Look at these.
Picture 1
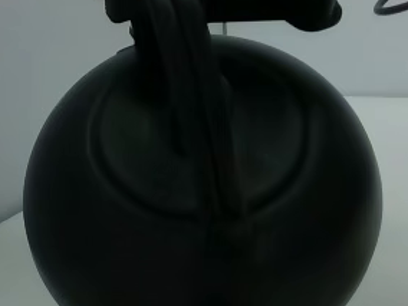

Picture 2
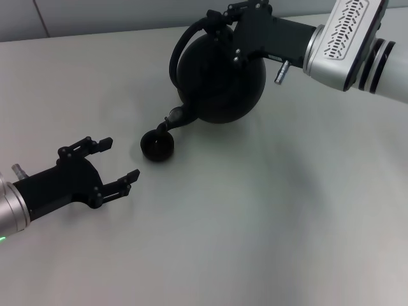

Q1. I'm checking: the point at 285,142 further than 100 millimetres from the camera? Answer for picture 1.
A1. Yes

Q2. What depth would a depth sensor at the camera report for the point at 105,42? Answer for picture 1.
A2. 684 millimetres

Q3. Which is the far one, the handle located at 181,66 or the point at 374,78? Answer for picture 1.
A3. The point at 374,78

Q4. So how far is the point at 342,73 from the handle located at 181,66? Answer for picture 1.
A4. 604 millimetres

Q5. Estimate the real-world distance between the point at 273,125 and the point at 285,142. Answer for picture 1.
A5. 7 millimetres

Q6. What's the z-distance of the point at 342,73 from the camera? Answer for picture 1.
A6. 828 millimetres

